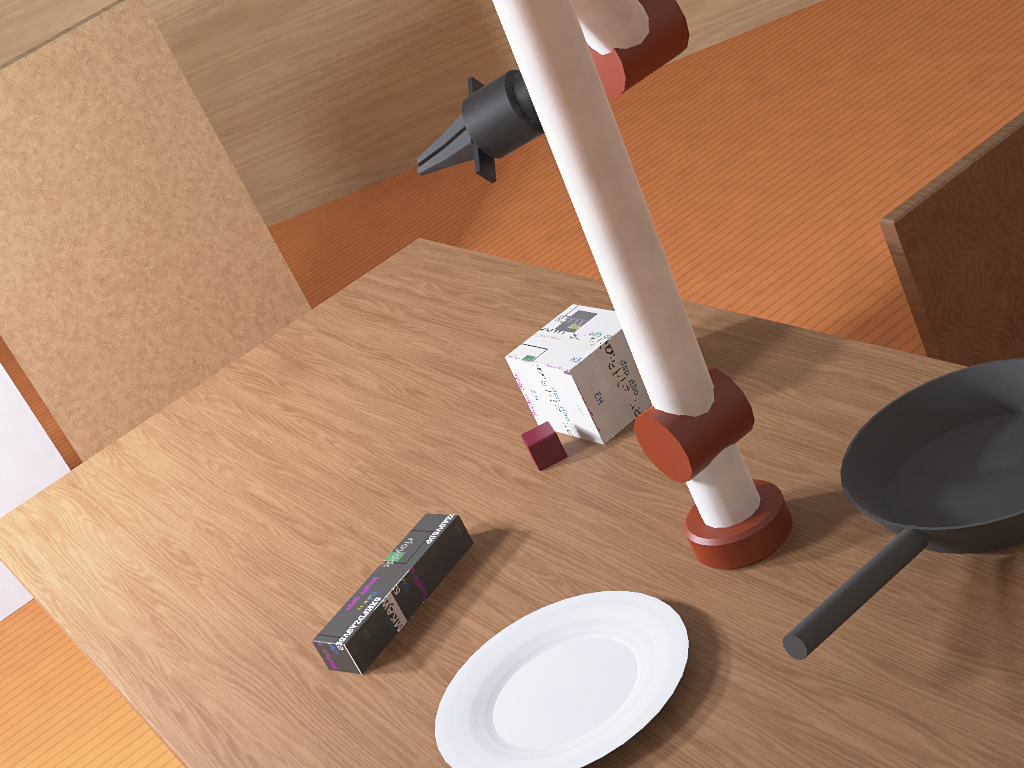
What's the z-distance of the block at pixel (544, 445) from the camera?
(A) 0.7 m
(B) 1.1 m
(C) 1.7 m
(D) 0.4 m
C
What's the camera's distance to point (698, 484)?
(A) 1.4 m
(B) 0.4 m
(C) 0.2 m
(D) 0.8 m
A
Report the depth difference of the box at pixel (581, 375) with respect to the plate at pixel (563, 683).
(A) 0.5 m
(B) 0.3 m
B
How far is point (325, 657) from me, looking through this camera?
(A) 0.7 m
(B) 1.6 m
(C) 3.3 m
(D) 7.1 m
B
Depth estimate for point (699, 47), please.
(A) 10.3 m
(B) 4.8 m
B
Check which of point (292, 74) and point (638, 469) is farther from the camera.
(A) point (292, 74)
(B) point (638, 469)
A
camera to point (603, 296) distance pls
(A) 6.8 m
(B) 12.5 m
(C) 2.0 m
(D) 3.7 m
C
